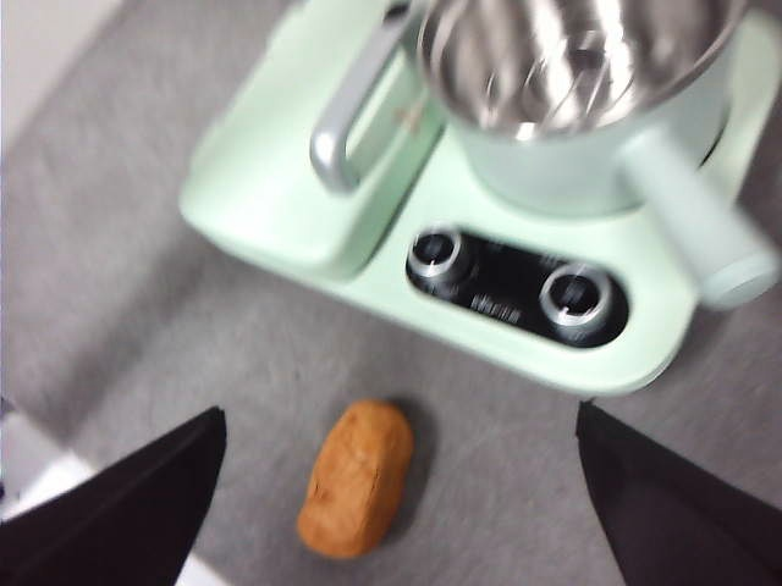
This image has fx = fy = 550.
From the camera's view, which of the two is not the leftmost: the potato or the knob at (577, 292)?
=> the knob
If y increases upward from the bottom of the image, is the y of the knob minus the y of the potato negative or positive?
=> positive
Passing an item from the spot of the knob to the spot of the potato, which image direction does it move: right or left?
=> left
